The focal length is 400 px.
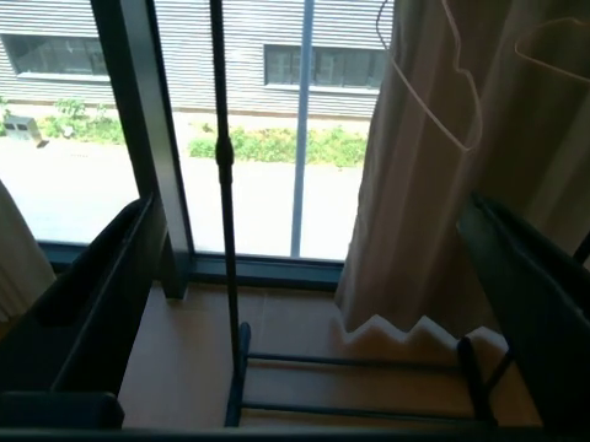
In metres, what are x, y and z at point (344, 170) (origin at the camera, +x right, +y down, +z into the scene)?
(0.160, -0.166, 1.317)

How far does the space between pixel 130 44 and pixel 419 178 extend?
0.766 m

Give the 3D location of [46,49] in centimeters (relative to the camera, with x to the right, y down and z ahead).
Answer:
(-67.2, -46.3, 106.4)

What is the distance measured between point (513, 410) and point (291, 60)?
4.116 ft

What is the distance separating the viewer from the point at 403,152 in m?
0.983

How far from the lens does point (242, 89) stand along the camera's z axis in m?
1.143

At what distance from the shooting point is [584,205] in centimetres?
105.1

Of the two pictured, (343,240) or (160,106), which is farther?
(343,240)

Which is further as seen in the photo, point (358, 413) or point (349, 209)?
point (349, 209)

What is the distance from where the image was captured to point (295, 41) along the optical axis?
3.425ft

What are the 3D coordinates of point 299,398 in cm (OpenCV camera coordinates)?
(1.2, 56.2, 127.2)

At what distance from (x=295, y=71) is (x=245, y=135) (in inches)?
10.08

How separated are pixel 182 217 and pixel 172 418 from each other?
65.7cm

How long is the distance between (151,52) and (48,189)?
712 mm

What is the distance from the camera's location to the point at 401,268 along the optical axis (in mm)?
1258

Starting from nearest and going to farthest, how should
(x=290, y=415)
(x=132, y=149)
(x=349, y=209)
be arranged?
(x=132, y=149)
(x=290, y=415)
(x=349, y=209)

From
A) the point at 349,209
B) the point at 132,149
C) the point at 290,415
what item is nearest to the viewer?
the point at 132,149

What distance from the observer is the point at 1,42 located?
105.3 cm

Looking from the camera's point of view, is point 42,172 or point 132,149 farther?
point 42,172

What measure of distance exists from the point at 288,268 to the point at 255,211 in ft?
0.917

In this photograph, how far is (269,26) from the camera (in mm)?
1023

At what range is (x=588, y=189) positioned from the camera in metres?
1.022

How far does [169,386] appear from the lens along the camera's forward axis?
128.4cm
